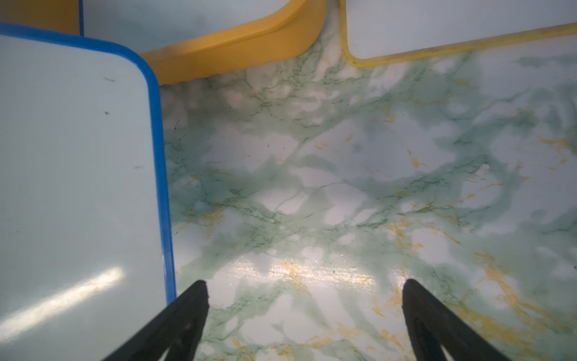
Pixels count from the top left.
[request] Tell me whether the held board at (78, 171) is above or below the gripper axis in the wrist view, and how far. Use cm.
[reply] Up by 4.1 cm
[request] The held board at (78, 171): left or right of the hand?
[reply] Left
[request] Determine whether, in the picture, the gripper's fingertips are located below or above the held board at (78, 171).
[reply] Below
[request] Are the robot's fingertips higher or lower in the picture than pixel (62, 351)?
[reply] Higher
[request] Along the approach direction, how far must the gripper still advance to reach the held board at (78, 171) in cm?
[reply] 3.7 cm
